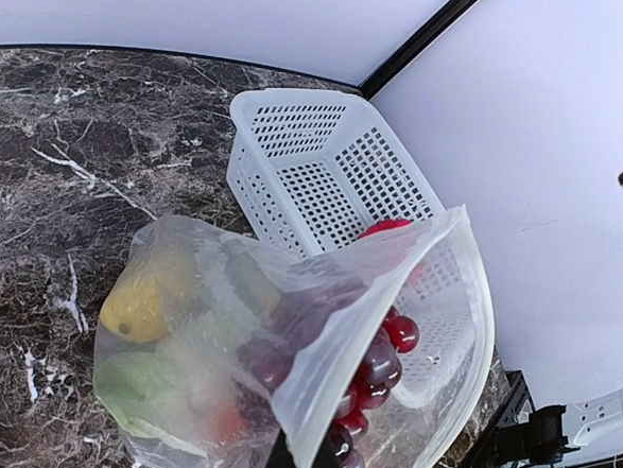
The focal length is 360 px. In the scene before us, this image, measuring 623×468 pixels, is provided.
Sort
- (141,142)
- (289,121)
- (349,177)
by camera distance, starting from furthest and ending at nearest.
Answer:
(349,177) > (289,121) > (141,142)

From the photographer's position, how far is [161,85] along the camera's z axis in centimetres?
42.2

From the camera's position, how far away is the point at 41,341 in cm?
22.2

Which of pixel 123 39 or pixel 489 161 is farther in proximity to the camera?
pixel 489 161

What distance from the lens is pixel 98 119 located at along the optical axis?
0.342 meters

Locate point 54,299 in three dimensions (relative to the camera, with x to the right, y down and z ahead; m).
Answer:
(-0.210, 0.054, 0.243)

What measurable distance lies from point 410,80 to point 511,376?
687 mm

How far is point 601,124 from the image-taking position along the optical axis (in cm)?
49.8

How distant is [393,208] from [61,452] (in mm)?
491

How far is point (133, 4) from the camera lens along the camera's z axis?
14.94 inches

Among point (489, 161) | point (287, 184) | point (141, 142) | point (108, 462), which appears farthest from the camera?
point (489, 161)

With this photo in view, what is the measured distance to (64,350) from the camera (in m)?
0.231

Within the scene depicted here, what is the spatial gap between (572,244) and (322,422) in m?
0.699

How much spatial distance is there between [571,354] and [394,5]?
0.768 metres

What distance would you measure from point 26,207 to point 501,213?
75.9 centimetres

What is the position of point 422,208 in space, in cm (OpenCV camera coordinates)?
(15.9, -3.6, 50.2)

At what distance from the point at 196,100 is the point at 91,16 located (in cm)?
19.5

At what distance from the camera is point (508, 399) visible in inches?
22.70

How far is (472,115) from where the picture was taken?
68.0cm

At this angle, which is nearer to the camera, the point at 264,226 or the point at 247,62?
the point at 264,226

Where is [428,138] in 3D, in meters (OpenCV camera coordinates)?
(0.259, -0.211, 0.761)

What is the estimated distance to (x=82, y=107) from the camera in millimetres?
335

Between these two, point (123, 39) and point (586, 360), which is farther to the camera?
point (586, 360)
